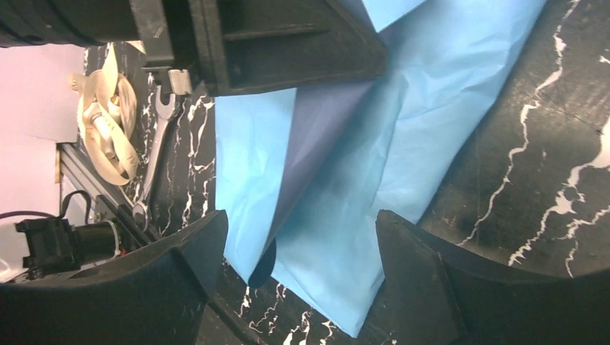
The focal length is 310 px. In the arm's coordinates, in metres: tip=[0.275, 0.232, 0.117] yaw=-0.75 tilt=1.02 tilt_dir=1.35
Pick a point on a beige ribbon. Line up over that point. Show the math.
Beige ribbon: pixel (106, 102)
Where the gripper would land: (374, 195)
Offset right in the picture ≈ -0.411 m
Offset up in the picture ≈ 0.112 m
Picture right, in the arm's axes = (cos(yaw), sin(yaw)) = (cos(-0.75), sin(-0.75)) = (0.732, -0.682)
Picture up, in the arm's axes = (-sin(yaw), cos(yaw)) = (0.682, 0.732)
Move = offset right · picture right + offset up · picture up = -0.411 · (0.732, -0.682) + 0.112 · (0.682, 0.732) = (-0.224, 0.362) m
Goal = tip + move = (0.275, 0.232) + (-0.224, 0.362) = (0.051, 0.594) m
Distance to move = √((-0.224)² + 0.362²) = 0.426 m
Already lined up (within 0.02 m)? 0.426 ≥ 0.02, so no
